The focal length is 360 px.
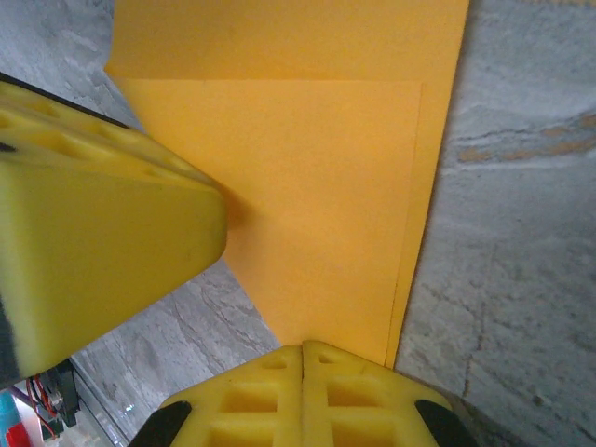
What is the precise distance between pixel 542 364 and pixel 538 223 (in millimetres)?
23

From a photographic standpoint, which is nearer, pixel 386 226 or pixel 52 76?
pixel 386 226

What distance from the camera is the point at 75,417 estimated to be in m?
0.314

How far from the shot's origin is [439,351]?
0.229 feet

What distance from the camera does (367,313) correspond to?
0.076 meters

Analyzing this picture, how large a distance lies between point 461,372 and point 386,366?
0.016m

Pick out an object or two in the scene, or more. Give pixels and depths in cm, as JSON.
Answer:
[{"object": "paper", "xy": [308, 186], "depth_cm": 7.5}]

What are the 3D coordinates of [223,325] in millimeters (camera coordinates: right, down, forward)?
(-25, 33, 119)

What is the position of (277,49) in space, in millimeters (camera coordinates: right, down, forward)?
(-4, -35, 73)

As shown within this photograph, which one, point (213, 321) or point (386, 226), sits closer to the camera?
point (386, 226)

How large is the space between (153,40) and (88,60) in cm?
5.6

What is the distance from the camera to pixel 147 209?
0.203ft

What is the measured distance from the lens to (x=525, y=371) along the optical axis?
60 mm

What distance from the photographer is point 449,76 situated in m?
0.056

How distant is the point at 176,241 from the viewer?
2.66 inches

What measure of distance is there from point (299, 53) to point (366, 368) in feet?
0.212

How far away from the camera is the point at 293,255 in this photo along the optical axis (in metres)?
0.084

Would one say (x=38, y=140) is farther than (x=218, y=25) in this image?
No
